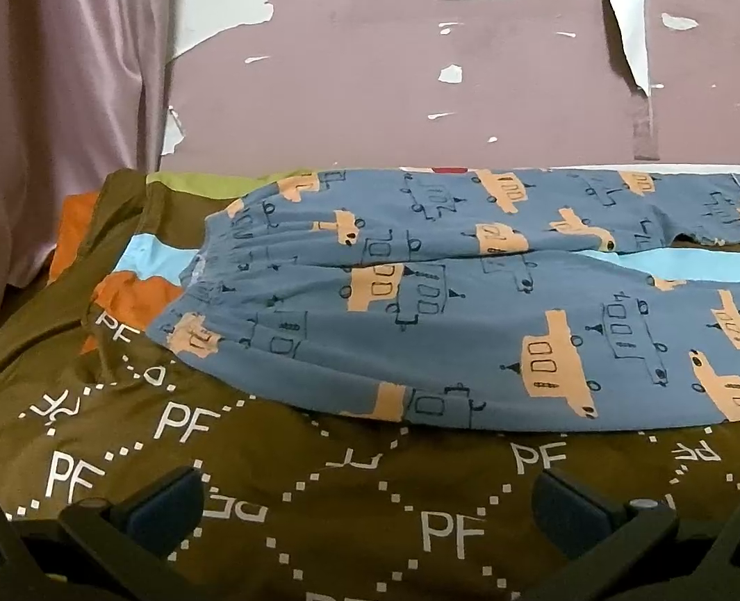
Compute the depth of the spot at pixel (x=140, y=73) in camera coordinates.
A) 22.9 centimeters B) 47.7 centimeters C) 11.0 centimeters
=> B
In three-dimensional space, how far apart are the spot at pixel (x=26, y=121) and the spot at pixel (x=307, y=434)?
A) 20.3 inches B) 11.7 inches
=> A
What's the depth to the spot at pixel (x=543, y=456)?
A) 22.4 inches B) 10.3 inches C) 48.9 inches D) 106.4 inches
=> B
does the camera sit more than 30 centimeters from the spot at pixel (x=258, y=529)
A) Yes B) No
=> B
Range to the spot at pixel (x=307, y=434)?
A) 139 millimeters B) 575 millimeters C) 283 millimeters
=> C
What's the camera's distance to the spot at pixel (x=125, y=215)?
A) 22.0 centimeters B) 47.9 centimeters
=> B
